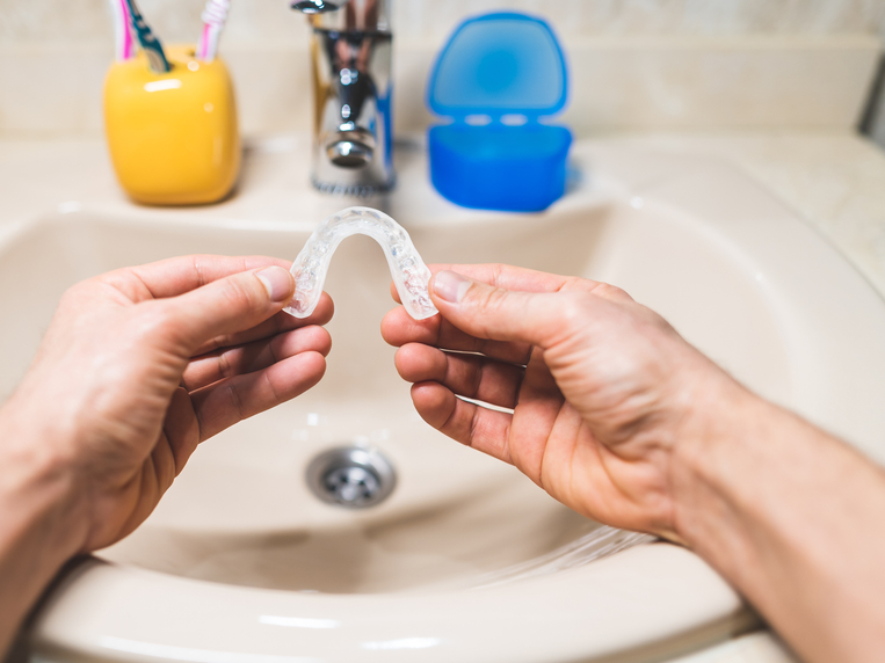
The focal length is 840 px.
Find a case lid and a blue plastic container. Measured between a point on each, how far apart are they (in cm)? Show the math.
Case lid: pixel (499, 68), depth ≈ 52.2 cm
Blue plastic container: pixel (500, 114), depth ≈ 53.8 cm
Offset across the image ≈ 2.4 cm
Depth offset = 53.8 - 52.2 = 1.6 cm
Straight-line distance = √(offset across the image² + depth offset²) = √(2.4² + 1.6²) = 2.9 cm
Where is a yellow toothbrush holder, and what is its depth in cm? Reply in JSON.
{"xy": [172, 129], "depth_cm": 47.0}
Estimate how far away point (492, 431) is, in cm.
41.6
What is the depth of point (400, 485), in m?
0.515
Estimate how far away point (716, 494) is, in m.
0.312
